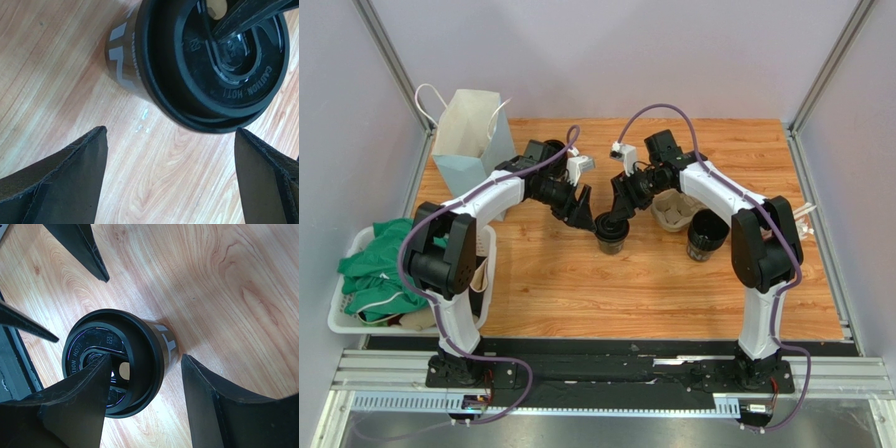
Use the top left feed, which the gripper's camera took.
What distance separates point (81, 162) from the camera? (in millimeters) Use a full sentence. Looking through the camera, point (81, 162) is about 110 millimeters away.
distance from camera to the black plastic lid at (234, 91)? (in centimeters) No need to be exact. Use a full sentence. Seen from the camera, the black plastic lid at (234, 91) lies at a depth of 15 centimeters.
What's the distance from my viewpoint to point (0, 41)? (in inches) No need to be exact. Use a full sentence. In camera coordinates, point (0, 41) has a depth of 8 inches.
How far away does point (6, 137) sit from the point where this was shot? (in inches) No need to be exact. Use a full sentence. Point (6, 137) has a depth from the camera of 8 inches.
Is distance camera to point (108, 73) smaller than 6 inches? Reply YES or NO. NO.
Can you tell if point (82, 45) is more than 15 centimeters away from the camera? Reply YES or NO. YES.
